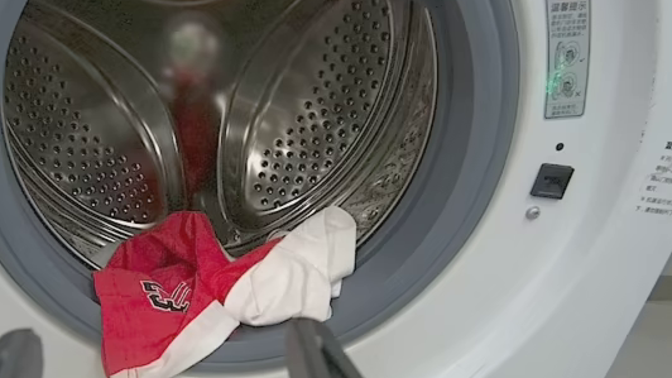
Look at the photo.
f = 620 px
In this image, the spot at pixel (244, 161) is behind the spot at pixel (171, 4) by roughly 9.3 centimeters.
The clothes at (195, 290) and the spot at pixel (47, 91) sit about 29.7 centimeters from each other.
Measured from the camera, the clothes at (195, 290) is 41.7 centimeters away.
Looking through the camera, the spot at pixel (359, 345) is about 42.6 centimeters away.
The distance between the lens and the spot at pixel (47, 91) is 57.5 centimeters.
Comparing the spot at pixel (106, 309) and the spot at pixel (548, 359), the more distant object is the spot at pixel (548, 359).
